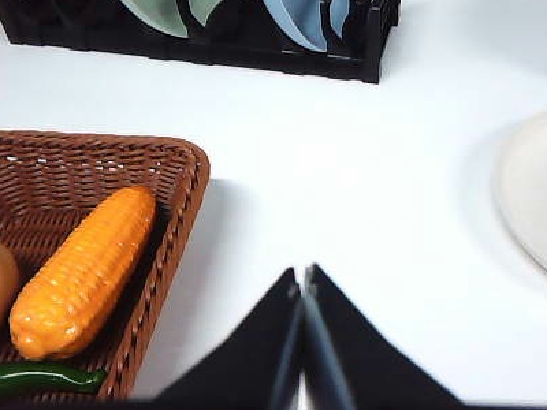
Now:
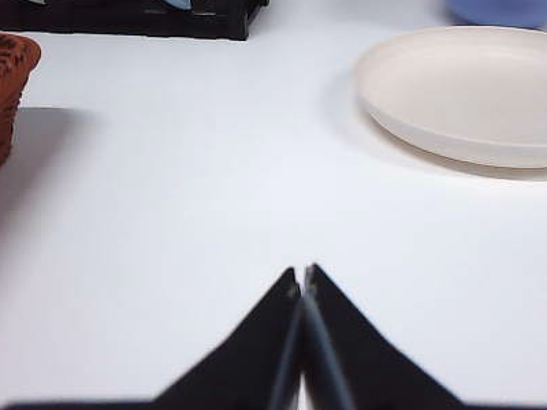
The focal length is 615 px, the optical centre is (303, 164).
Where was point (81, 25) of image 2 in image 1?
[220, 57]
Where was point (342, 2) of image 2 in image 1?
[475, 20]
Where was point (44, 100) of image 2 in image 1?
hidden
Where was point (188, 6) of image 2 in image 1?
[323, 49]
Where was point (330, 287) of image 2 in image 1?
on the gripper
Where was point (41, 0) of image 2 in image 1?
[184, 35]
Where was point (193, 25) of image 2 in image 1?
[327, 65]
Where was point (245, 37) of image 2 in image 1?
[378, 79]
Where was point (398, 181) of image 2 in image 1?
[534, 309]
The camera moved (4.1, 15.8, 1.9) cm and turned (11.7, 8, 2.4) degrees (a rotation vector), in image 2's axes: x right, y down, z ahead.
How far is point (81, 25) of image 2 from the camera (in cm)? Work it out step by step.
In image 1: (220, 57)
Lens distortion: small
Without the rotation = (220, 57) rotated by (-11.7, -8, -2.4) degrees = (130, 188)
Shift in y = 188 − 25 = 163 px
Pixels from centre = 188 − 164 = 24 px
Depth = (focal length × move down − pixels from centre × move ahead) ÷ shift = (615 × 15.8 − 24 × 1.9) ÷ 163 = (9717 − 45.6) ÷ 163 = 9671.4 ÷ 163 = 59.3 cm
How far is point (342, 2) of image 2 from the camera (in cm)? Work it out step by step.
In image 1: (475, 20)
Lens distortion: small
Without the rotation = (475, 20) rotated by (-11.7, -8, -2.4) degrees = (379, 146)
Shift in y = 146 − 2 = 144 px
Pixels from centre = 146 − 164 = -18 px
Depth = (focal length × move down − pixels from centre × move ahead) ÷ shift = (615 × 15.8 − (-18) × 1.9) ÷ 144 = (9717 − (-34.2)) ÷ 144 = 9751.2 ÷ 144 = 67.7 cm
